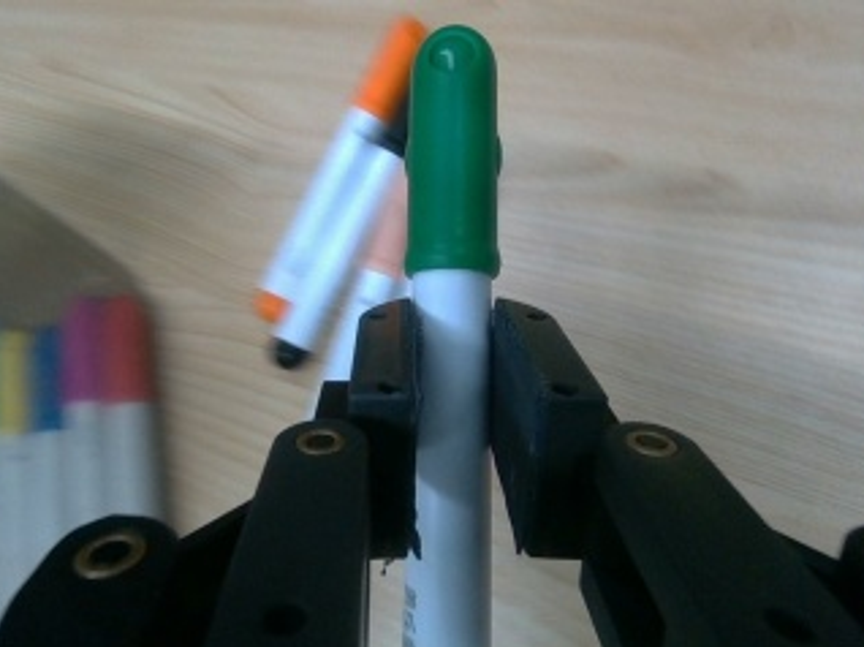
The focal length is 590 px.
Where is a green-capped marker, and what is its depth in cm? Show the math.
Pixel: (452, 205)
Edges: (406, 150), (498, 152)
Apparent size = sqrt((498 - 406)^2 + (152 - 150)^2) = 92 px
Real size ≈ 1.5 cm
Depth = focal length * real size / apparent size = 590 * 1.5 / 92 = 9.6 cm
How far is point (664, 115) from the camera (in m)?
0.211
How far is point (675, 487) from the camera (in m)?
0.064
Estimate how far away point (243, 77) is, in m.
0.278
